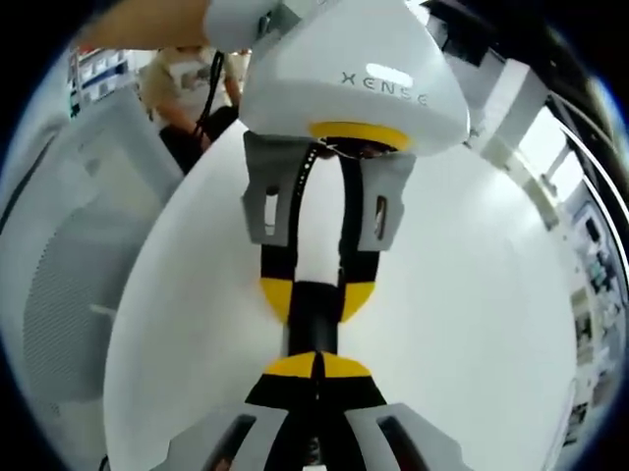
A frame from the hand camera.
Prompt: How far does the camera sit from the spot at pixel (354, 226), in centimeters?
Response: Estimated at 12.4 centimeters.

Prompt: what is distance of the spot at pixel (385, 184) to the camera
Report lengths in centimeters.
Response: Around 10.6 centimeters.

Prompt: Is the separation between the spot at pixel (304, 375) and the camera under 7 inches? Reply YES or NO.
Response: YES

